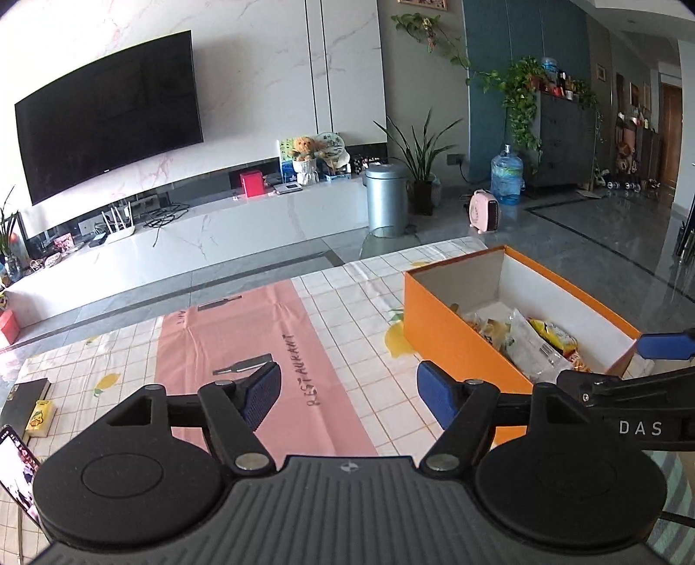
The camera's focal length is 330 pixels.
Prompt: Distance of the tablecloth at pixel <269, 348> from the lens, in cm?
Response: Somewhere near 51.9 cm.

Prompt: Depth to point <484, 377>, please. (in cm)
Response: Maybe 30.8 cm.

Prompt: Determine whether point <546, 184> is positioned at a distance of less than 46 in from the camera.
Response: no

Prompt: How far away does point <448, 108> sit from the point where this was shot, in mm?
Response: 2075 mm, roughly.

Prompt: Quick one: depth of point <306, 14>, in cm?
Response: It's about 140.8 cm away.

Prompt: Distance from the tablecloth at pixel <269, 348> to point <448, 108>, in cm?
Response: approx 231.3 cm

